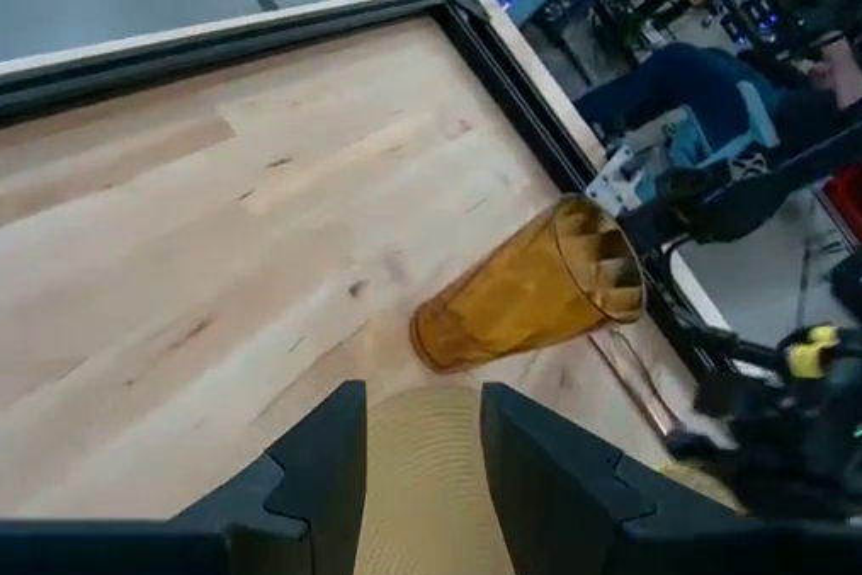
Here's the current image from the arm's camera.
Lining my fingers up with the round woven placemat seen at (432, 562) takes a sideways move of 3.2 centimeters right.
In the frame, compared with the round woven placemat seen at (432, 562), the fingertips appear higher.
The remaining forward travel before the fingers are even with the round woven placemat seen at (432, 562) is 20.2 centimeters.
